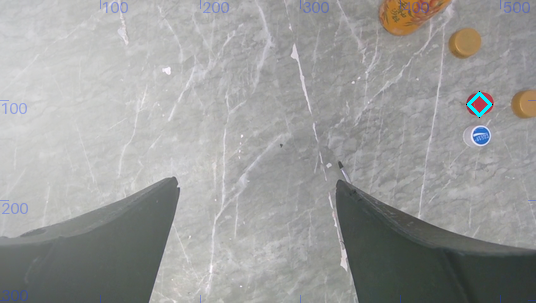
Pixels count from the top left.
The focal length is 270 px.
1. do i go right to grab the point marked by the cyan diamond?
Yep.
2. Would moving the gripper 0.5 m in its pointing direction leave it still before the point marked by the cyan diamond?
Nope.
